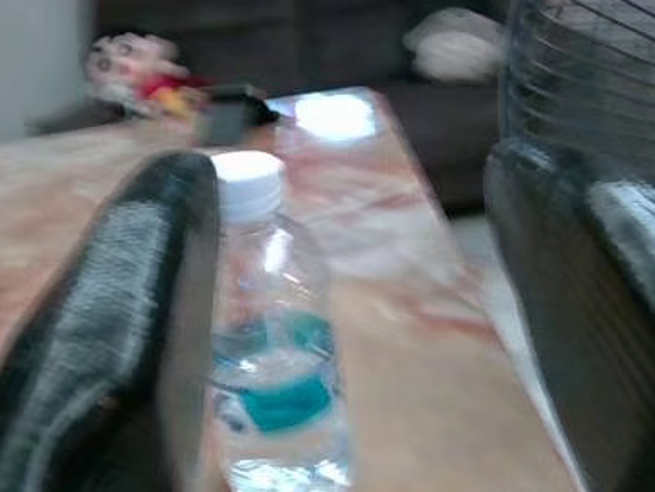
Quick one: how much further out is the spot at (623, 24) than the spot at (144, 273)? A rough figure will do. -> Approximately 0.21 meters.
Does the spot at (480, 335) or the bottle at (269, 338) sit farther from the camera? -> The spot at (480, 335).
Quick check: how far is the spot at (144, 273) from the bottle at (269, 338)? A rough figure will do. -> Approximately 0.18 meters.
What's the range from the camera to the spot at (346, 460)? A rough figure will do. -> Approximately 0.26 meters.
What distance is the spot at (260, 460) from the camera at? A rough figure will do. -> Approximately 0.25 meters.
At what distance from the camera does the spot at (471, 283) appear? A rough figure will do. -> Approximately 0.44 meters.
Judging from the image, how far is the spot at (346, 460) from the spot at (480, 335)? A rough figure will do. -> Approximately 0.14 meters.
Quick one: depth of the spot at (573, 169)? A rough figure will do. -> Approximately 0.08 meters.
